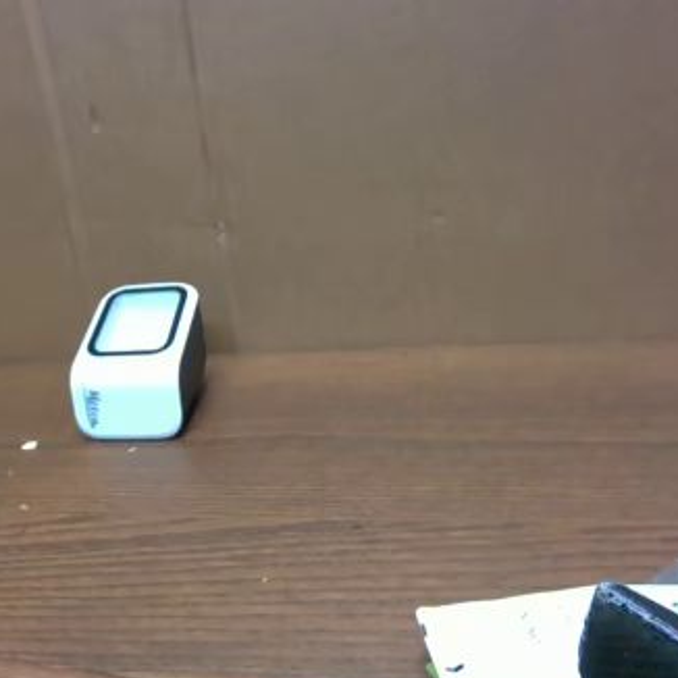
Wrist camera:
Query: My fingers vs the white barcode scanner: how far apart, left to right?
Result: left 88 mm
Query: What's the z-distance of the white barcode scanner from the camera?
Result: 516 mm
